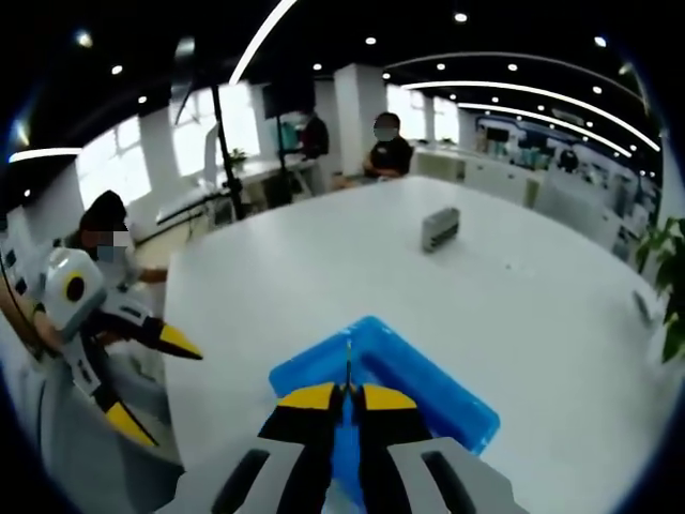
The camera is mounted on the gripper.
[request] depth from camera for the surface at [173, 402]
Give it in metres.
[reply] 0.188 m.
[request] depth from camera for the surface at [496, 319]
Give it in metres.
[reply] 0.272 m.
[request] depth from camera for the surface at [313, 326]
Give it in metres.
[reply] 0.296 m.
